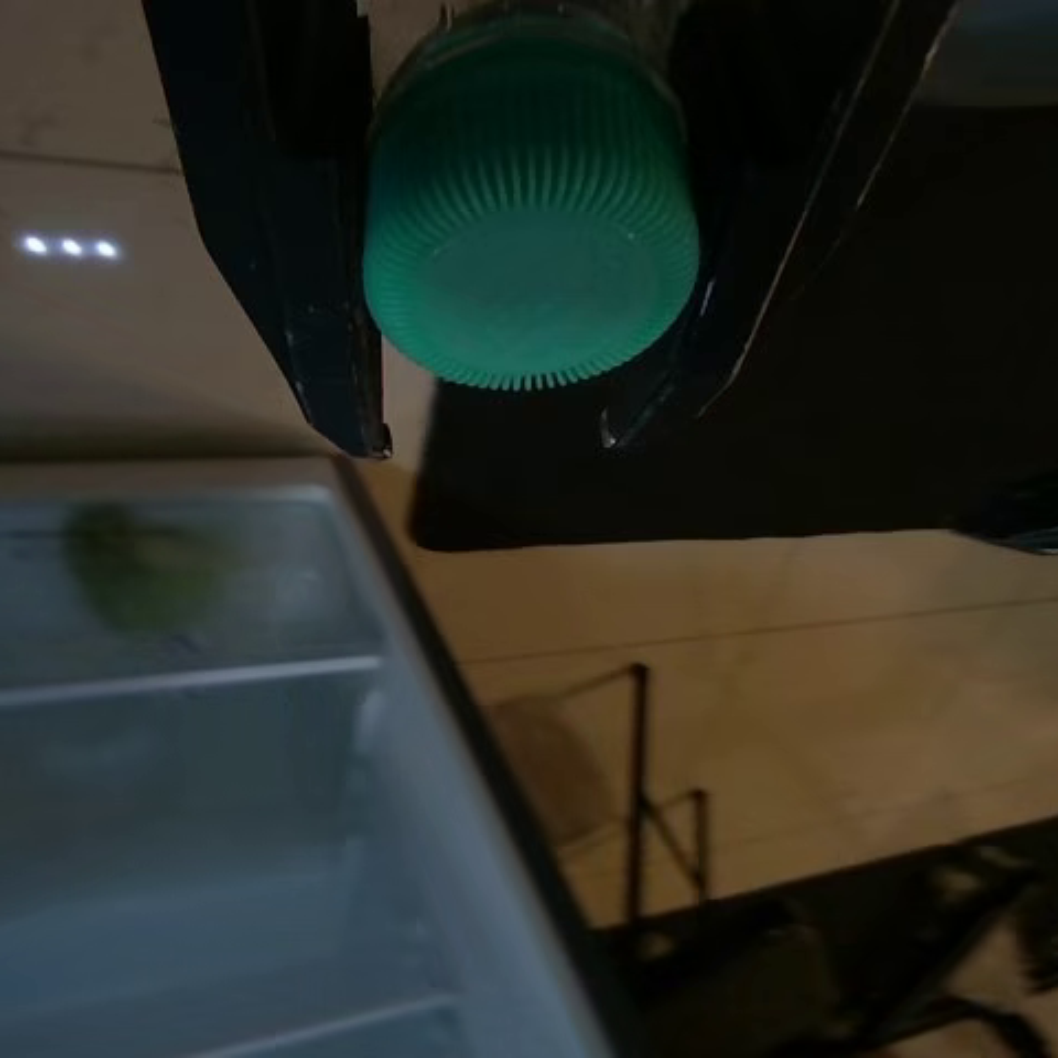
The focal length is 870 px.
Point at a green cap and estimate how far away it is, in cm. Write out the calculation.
Position in the image: (532, 241)
Edges: (366, 197), (691, 197)
Span in the image = 691 - 366 = 325 px
Physical span ≈ 2.7 cm
Depth = focal length * physical span / span in the image = 870 * 2.7 / 325 = 7.2 cm
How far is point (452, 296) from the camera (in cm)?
7.5
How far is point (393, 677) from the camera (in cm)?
67.4
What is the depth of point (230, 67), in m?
0.062
